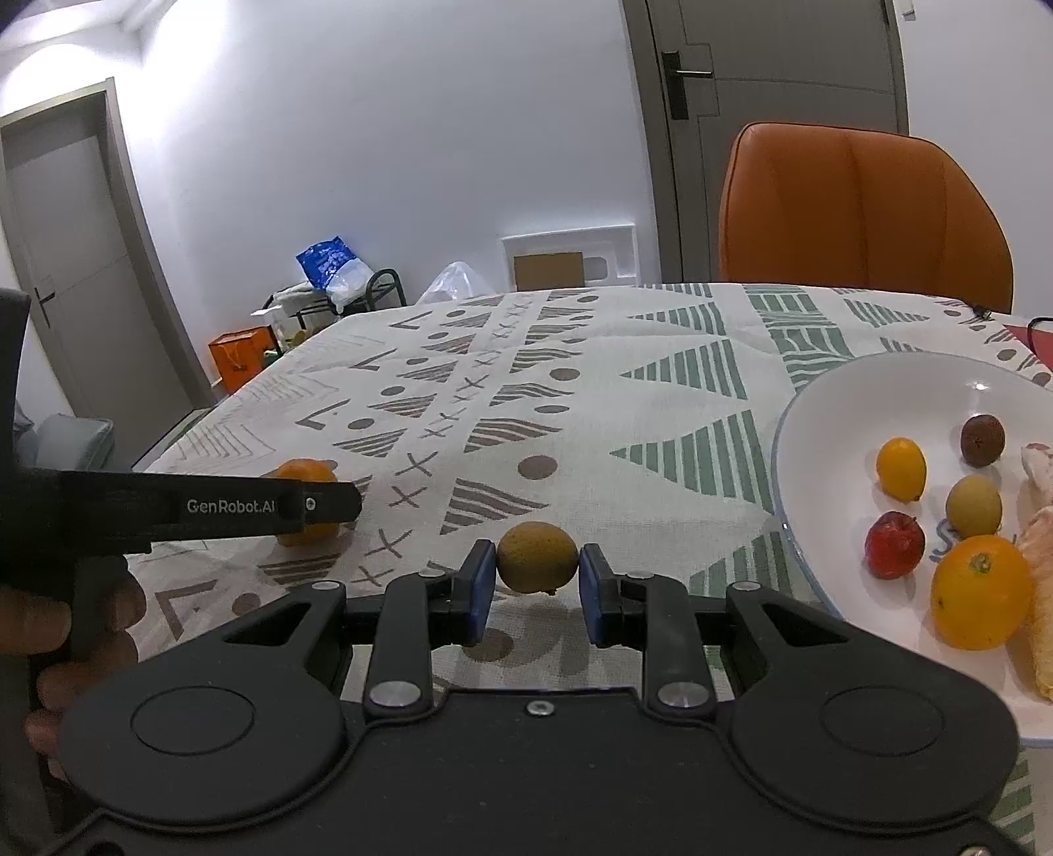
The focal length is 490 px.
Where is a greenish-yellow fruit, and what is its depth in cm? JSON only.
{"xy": [535, 554], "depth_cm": 13.2}
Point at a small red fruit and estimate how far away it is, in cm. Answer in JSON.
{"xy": [894, 548], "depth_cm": 13.5}
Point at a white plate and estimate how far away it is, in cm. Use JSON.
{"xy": [831, 432], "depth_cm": 18.3}
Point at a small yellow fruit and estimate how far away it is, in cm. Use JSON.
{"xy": [901, 461], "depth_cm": 16.3}
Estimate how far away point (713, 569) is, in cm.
17.0
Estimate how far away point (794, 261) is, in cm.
54.2
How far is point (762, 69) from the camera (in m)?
1.069
